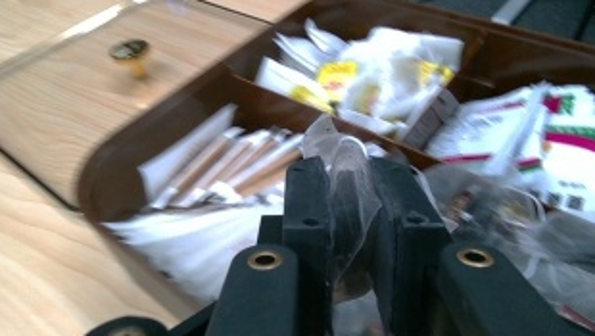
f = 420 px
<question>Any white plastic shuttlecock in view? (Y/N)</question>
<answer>N</answer>
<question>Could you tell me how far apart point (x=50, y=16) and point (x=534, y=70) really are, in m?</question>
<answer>0.496 m or so.</answer>
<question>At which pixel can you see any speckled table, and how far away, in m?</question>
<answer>I don't see the speckled table anywhere in the frame.</answer>
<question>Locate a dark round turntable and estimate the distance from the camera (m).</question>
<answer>I can't spot any dark round turntable.</answer>
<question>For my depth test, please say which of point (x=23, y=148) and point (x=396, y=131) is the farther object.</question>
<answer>That would be point (x=23, y=148).</answer>
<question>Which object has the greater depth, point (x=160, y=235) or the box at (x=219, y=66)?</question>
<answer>The box at (x=219, y=66) lies farther out.</answer>
